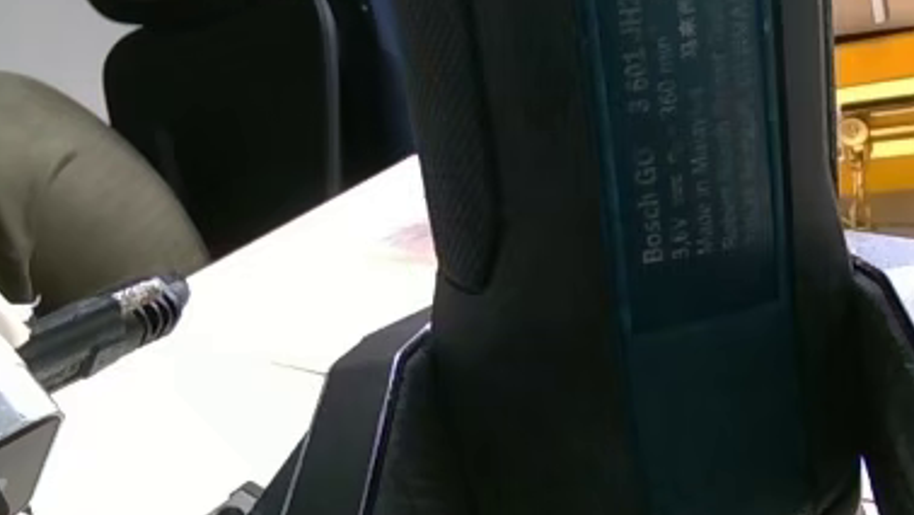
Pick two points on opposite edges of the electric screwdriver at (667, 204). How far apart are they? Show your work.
True size ≈ 3.1 cm
Opposite edges: (432, 219), (833, 194)
Size in the image = √((833 − 432)² + (219 − 194)²) = 402 px
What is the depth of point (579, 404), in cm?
7.3
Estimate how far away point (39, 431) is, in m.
0.130
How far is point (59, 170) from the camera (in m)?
0.839
